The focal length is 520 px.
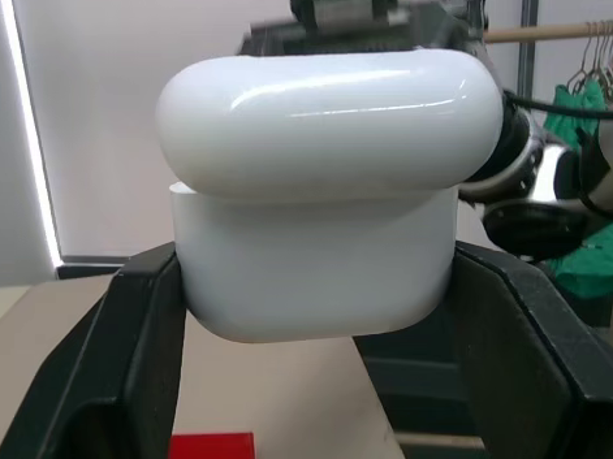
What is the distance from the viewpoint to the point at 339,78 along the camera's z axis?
72mm

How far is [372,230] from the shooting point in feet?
0.284

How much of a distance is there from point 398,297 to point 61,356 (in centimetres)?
5.5

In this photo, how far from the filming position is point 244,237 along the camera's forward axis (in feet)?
0.281

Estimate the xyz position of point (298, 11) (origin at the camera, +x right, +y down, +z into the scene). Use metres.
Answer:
(-0.003, -0.073, 0.171)

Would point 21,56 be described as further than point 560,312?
Yes

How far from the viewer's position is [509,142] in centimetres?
31.6

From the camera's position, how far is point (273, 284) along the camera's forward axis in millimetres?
88

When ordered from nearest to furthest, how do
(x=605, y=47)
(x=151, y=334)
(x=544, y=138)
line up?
(x=151, y=334)
(x=544, y=138)
(x=605, y=47)

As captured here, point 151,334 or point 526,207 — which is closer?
point 151,334

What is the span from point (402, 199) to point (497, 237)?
0.998ft

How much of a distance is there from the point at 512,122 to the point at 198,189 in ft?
0.902

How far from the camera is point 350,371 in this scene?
434 millimetres

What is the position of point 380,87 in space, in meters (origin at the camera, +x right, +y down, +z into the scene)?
(0.010, -0.020, 0.072)

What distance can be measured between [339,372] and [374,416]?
2.52 inches

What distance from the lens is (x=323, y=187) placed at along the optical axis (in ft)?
0.251

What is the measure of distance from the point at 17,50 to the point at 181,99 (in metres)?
1.304

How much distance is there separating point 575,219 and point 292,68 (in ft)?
1.051

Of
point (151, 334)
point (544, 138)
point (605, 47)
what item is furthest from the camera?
point (605, 47)

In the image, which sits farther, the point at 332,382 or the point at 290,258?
the point at 332,382

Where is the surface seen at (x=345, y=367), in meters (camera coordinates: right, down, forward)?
(0.033, 0.118, 0.441)

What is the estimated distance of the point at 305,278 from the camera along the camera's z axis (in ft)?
0.289

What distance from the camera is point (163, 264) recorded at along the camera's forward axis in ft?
0.289
